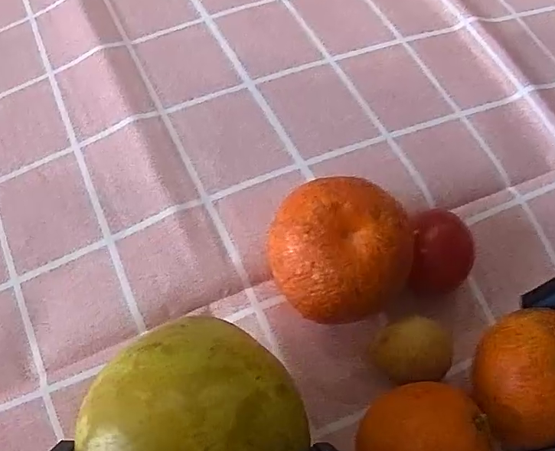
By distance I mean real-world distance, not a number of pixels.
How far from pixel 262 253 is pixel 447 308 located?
68 mm

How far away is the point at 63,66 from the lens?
23.5cm

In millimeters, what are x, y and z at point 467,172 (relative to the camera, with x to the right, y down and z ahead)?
(75, -23, 219)

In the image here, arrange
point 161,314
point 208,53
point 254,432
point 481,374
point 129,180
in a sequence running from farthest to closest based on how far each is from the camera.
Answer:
point 208,53, point 129,180, point 161,314, point 481,374, point 254,432

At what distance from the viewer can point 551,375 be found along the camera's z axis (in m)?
0.148

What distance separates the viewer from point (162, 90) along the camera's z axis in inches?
9.03

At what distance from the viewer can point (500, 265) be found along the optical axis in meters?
0.202

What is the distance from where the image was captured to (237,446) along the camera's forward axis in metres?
0.115

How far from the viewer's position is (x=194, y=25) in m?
0.248

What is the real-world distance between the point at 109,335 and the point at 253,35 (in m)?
0.145

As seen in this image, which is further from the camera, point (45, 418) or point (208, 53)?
point (208, 53)

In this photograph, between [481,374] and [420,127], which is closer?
[481,374]

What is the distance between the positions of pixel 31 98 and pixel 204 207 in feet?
0.313

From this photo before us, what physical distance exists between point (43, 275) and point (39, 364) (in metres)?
0.033

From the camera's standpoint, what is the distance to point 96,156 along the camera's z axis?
213 mm

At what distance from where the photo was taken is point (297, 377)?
0.179 metres

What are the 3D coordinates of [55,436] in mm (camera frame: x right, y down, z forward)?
(-71, 67, 165)

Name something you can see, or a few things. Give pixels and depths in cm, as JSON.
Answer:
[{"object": "big green pear", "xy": [192, 447], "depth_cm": 11.2}, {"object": "pink checked cloth", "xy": [47, 129], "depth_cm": 21.9}]
